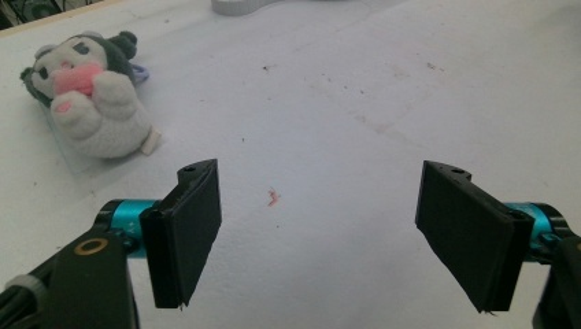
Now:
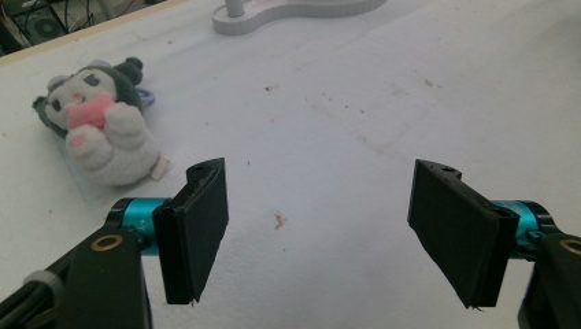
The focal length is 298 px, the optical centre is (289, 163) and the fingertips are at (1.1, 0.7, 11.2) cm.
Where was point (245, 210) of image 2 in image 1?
[238, 186]
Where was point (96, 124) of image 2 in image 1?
[83, 91]
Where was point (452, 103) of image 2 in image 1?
[455, 86]
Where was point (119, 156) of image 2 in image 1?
[108, 126]
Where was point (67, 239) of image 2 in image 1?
[52, 211]
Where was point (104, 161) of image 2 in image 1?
[92, 129]
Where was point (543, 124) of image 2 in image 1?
[547, 108]
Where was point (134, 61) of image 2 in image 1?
[128, 34]
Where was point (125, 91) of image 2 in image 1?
[116, 61]
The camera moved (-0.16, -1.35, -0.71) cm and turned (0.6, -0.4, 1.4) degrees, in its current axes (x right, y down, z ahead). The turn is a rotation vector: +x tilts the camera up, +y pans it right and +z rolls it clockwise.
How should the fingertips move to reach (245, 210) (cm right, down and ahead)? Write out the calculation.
Match in image 1: (238, 186)
Lens distortion: small
Corrected for the turn = (238, 186) rotated by (-0.6, 0.4, -1.4) degrees = (241, 190)
Disparity in y = 190 - 210 = -20 px
Pixels from centre = 190 - 163 = 27 px
Depth = (focal length × move down - pixels from centre × move ahead) / disparity = (298 × (-1.35) - 27 × (-0.71)) / (-20) = (-402.3 - (-19.17)) / (-20) = -383.13 / (-20) = 19.2 cm
Right of the camera = (x - centre x) × depth / focal length = (245 - 289) × 19.2 / 298 = -2.8 cm
Down from the camera = (y - centre y) × depth / focal length = (210 - 163) × 19.2 / 298 = 3.0 cm
Offset = (right, down, depth) - fingertips = (-2.8, 3.0, 19.2) - (1.1, 0.7, 11.2) = (-3.9, 2.3, 8.0) cm
Between the fingers? no
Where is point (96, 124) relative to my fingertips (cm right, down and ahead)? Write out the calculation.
Match in image 1: (83, 91)
Lens distortion: small
Corrected for the turn = (83, 91) rotated by (-0.6, 0.4, -1.4) degrees = (85, 100)
Disparity in y = 100 - 124 = -24 px
Pixels from centre = 100 - 163 = -63 px
Depth = (focal length × move down - pixels from centre × move ahead) / disparity = (298 × (-1.35) - (-63) × (-0.71)) / (-24) = (-402.3 - 44.73) / (-24) = -447.03 / (-24) = 18.6 cm
Right of the camera ≈ -12.2 cm
Down from the camera ≈ -2.5 cm
Offset = (right, down, depth) - fingertips = (-12.2, -2.5, 18.6) - (1.1, 0.7, 11.2) = (-13.3, -3.2, 7.4) cm
Between the fingers? no
